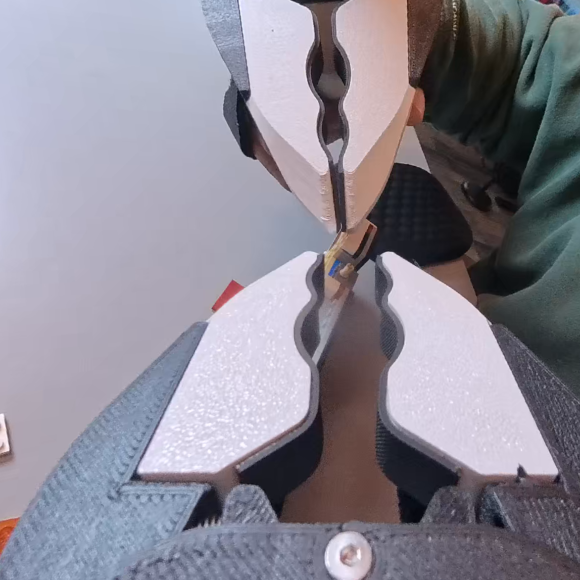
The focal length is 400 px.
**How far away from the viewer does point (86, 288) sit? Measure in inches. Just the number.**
9.3

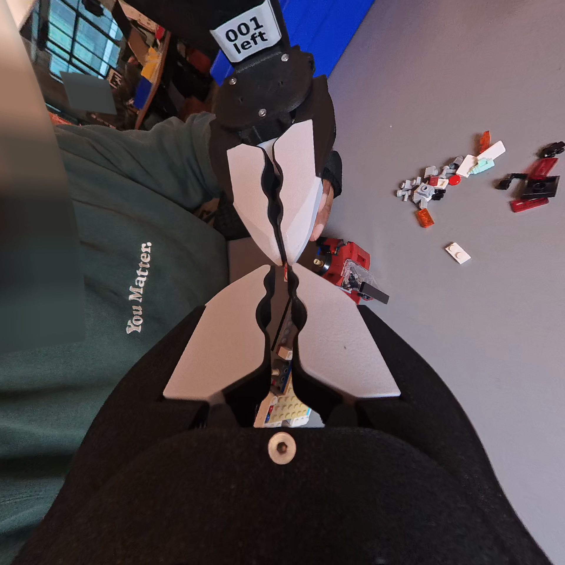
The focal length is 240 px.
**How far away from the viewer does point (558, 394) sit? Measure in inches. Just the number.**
5.4

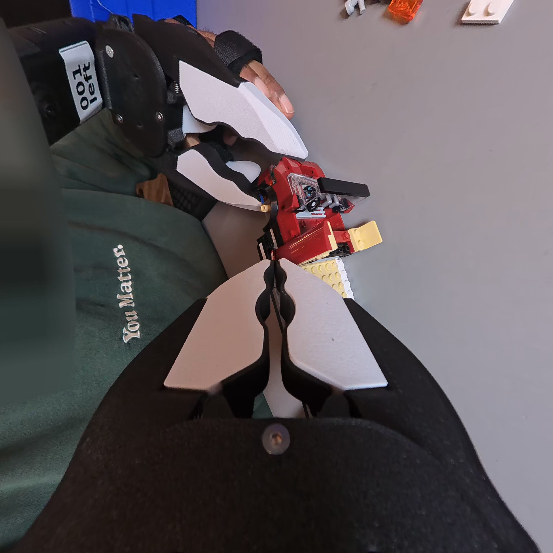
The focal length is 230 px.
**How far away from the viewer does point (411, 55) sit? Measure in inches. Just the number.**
5.1

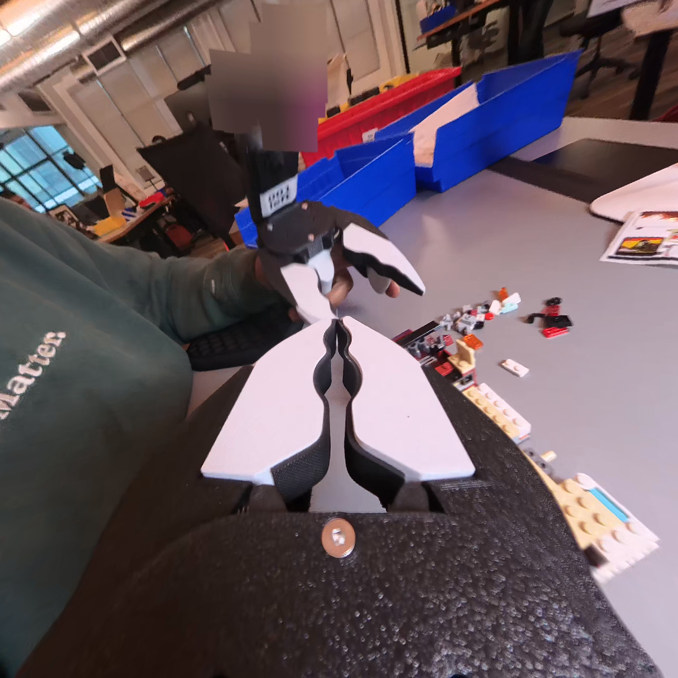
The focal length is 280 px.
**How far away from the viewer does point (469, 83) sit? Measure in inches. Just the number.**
24.1

